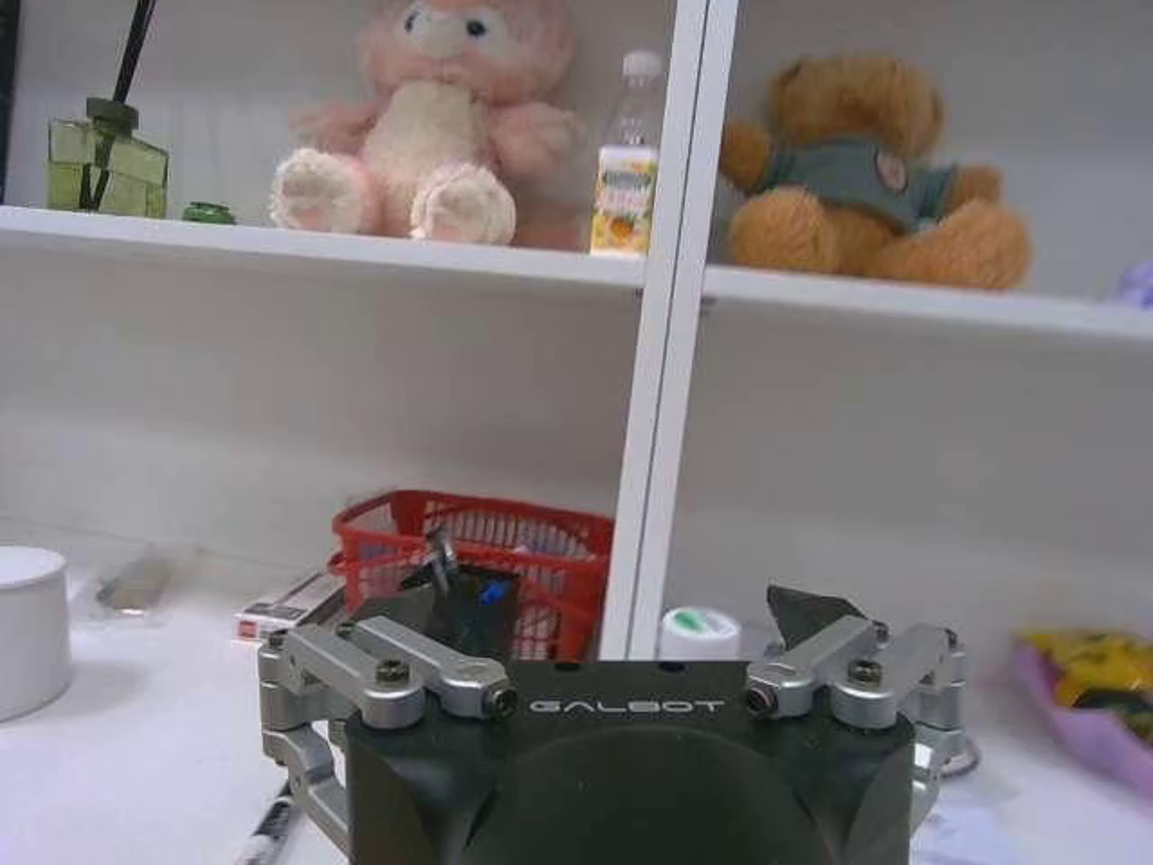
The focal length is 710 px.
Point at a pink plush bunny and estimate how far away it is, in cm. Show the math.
Pixel: (415, 163)
Opposite edges: (335, 108), (578, 126)
Size in pixels = √((578 - 335)² + (126 - 108)²) = 244 px
True size ≈ 21.3 cm
Depth = focal length · true size / size in pixels = 710 · 21.3 / 244 = 62.0 cm
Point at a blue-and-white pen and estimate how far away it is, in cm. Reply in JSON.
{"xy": [281, 811], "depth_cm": 40.5}
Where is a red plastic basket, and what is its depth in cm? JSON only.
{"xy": [559, 617], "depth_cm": 57.8}
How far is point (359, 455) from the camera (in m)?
0.776
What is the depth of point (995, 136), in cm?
63.5
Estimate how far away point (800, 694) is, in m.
0.122
